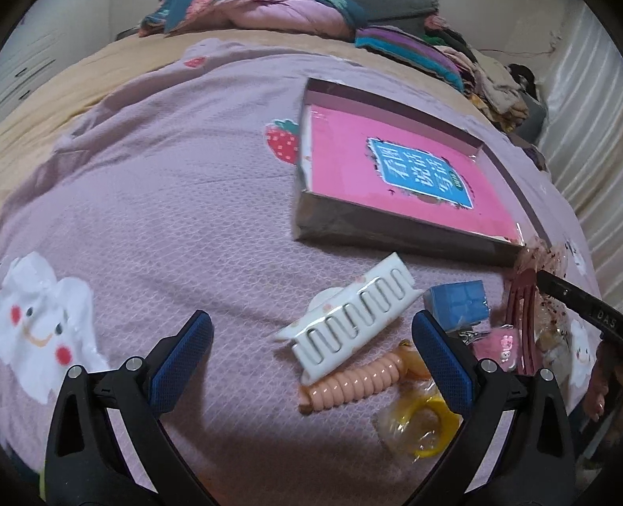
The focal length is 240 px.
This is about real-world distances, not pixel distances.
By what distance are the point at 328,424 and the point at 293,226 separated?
0.12 metres

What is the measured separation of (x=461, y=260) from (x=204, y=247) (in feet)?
0.63

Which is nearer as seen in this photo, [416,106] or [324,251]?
[324,251]

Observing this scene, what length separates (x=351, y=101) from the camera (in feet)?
0.89

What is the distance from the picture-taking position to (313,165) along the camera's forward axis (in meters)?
0.20

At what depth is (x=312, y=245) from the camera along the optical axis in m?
0.15

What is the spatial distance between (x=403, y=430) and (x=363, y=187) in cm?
17.9

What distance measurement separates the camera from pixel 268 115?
22.8 centimetres

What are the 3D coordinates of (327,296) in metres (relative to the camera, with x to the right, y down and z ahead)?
(0.009, 0.025, 0.138)

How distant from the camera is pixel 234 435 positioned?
3.48 inches

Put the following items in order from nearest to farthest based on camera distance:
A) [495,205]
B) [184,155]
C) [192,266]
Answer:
[192,266] < [184,155] < [495,205]

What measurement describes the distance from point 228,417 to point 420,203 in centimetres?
21.9

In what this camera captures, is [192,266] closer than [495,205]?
Yes

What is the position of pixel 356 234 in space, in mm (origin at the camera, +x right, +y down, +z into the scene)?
(28, -11, 148)

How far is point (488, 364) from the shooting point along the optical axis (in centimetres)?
6.2

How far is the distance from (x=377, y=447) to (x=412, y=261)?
125mm

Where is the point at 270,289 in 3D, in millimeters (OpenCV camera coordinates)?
(-22, 20, 132)

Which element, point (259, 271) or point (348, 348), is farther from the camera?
point (259, 271)

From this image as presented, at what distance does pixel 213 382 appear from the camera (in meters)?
0.10

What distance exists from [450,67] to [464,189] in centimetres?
114.6

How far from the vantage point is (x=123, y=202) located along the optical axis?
139mm

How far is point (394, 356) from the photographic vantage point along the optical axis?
0.395 feet

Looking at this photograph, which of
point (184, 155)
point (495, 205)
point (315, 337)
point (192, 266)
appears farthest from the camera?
point (495, 205)
